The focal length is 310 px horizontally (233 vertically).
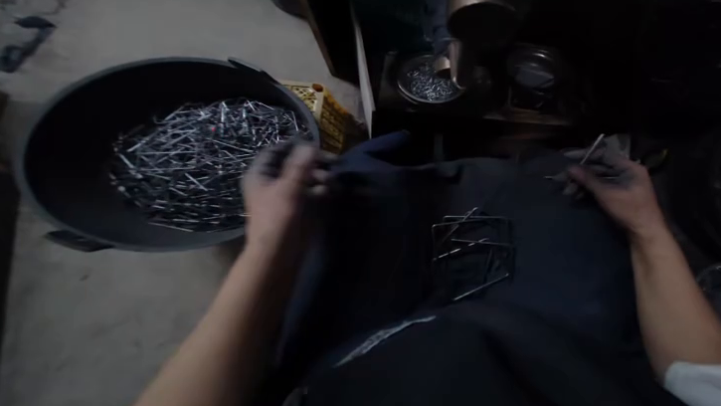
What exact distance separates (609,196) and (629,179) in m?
0.036

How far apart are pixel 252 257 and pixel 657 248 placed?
0.388 metres

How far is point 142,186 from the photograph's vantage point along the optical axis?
81.8 cm

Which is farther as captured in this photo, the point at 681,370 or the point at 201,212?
the point at 201,212

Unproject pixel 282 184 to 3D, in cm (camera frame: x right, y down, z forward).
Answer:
(-6.4, -2.5, 32.0)

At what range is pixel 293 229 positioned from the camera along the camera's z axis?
1.064 feet

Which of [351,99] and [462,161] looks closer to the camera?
[462,161]

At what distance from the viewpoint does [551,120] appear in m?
0.660

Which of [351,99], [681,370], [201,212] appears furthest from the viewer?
[351,99]

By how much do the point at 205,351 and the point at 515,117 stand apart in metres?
0.714

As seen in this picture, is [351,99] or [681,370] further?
[351,99]

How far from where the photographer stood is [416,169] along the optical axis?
1.297 ft

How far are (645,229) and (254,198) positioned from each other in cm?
38.2

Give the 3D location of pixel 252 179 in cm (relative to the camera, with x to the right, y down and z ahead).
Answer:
(-9.2, -3.3, 33.8)

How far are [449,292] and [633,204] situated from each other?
279 millimetres

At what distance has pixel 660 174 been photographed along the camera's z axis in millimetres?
488

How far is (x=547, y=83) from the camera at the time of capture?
24.29 inches

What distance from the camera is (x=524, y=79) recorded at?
24.53 inches

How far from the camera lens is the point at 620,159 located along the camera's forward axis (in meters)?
0.262

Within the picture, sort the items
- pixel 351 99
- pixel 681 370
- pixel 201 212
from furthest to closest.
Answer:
1. pixel 351 99
2. pixel 201 212
3. pixel 681 370

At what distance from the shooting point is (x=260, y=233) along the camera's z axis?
1.050 ft

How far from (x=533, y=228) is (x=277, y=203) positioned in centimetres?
29.8

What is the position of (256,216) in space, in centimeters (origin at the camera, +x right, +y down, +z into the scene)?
(-8.3, 1.1, 32.5)
